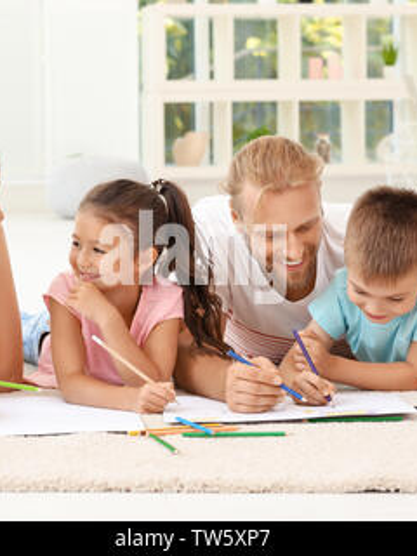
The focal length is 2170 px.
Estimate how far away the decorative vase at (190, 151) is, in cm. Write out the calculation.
Edge pixels: (171, 149), (208, 149)
Real size across the line of sight ≈ 17.8 cm
Size in pixels = 208 - 171 = 37 px
Depth = focal length · real size / size in pixels = 2170 · 17.8 / 37 = 1043.9 cm
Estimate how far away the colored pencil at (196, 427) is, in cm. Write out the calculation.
Edge pixels: (175, 417), (214, 434)
Real size across the line of sight ≈ 7.1 cm
Size in pixels = √((214 - 175)² + (434 - 417)²) = 43 px
Depth = focal length · real size / size in pixels = 2170 · 7.1 / 43 = 358.3 cm
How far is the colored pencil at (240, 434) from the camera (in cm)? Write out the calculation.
Edge pixels: (182, 434), (286, 434)
Real size across the line of sight ≈ 17.3 cm
Size in pixels = 286 - 182 = 104 px
Depth = focal length · real size / size in pixels = 2170 · 17.3 / 104 = 361.0 cm
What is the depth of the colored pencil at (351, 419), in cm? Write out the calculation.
Edge pixels: (308, 421), (406, 417)
Real size across the line of sight ≈ 16.9 cm
Size in pixels = √((406 - 308)² + (421 - 417)²) = 98 px
Depth = focal length · real size / size in pixels = 2170 · 16.9 / 98 = 374.2 cm
